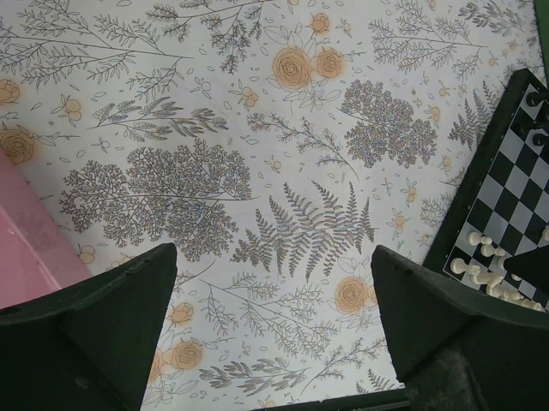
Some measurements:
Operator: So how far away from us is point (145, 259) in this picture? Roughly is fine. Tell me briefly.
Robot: The camera sees point (145, 259) at a depth of 123 millimeters.
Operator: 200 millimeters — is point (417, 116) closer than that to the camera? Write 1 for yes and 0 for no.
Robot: 0
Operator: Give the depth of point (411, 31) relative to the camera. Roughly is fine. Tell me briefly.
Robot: Point (411, 31) has a depth from the camera of 362 millimeters.
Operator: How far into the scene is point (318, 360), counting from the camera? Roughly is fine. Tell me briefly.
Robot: The camera sees point (318, 360) at a depth of 348 millimeters.
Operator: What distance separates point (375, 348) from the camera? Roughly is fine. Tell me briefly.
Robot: Point (375, 348) sits 371 millimeters from the camera.
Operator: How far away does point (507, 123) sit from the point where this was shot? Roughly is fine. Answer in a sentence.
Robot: From the viewpoint of this photo, point (507, 123) is 396 millimeters away.
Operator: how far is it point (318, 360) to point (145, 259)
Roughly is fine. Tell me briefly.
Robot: Straight-line distance, point (318, 360) to point (145, 259): 281 millimeters.
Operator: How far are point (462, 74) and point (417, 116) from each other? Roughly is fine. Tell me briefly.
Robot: The distance from point (462, 74) to point (417, 116) is 85 millimeters.
